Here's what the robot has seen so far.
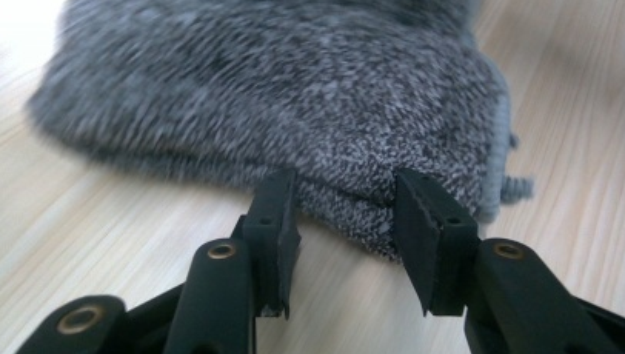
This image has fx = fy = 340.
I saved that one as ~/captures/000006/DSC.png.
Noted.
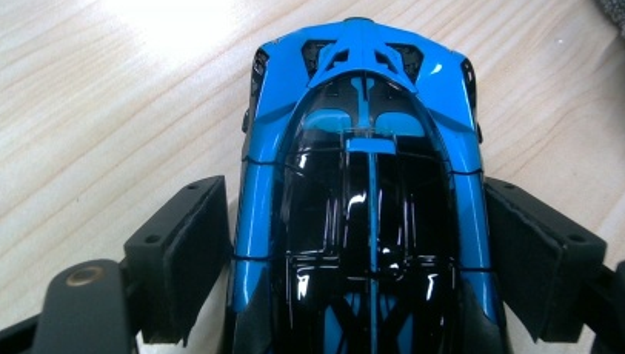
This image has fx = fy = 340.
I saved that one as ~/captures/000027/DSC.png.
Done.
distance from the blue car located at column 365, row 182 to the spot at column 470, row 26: 10.7 centimetres.
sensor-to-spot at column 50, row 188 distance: 11.1 centimetres.
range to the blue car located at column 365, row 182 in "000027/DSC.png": 7.1 centimetres.
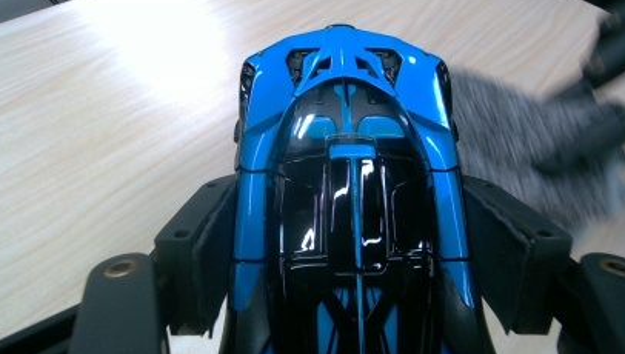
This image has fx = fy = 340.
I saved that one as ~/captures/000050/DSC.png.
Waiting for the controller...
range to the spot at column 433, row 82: 9.2 centimetres.
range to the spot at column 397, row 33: 32.4 centimetres.
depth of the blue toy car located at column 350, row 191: 7.7 centimetres.
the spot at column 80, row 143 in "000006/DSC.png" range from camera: 9.3 centimetres.
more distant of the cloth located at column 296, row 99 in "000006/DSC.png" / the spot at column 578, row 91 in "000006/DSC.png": The spot at column 578, row 91 in "000006/DSC.png".
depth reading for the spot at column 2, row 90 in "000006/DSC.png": 11.7 centimetres.
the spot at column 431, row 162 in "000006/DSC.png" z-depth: 9.4 centimetres.
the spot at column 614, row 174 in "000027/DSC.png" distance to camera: 11.2 centimetres.
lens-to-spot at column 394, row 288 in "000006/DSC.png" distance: 11.4 centimetres.
